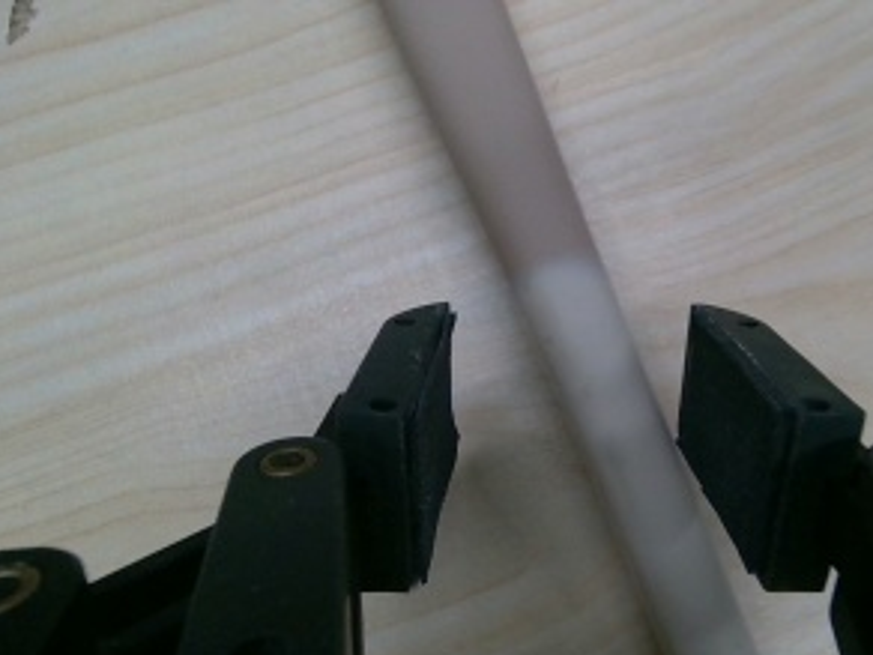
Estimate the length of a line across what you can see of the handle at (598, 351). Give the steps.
Actual size ≈ 1.6 cm
Edge pixels: (546, 373), (632, 338)
Apparent size = √((632 − 546)² + (373 − 338)²) = 93 px
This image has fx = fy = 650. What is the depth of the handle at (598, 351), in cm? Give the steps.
Distance = focal length × actual size ÷ apparent size = 650 × 1.6 ÷ 93 = 11.2 cm
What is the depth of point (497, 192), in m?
0.117
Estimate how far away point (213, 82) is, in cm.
13.9
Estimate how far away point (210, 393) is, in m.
0.123
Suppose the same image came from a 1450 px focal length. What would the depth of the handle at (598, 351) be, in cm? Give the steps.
Distance = focal length × actual size ÷ apparent size = 1450 × 1.6 ÷ 93 = 24.9 cm
